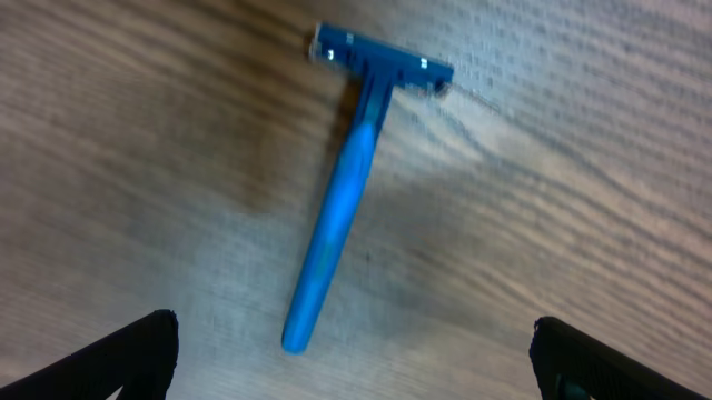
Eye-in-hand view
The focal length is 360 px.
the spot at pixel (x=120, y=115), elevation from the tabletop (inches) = 0.0
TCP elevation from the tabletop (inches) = 1.7
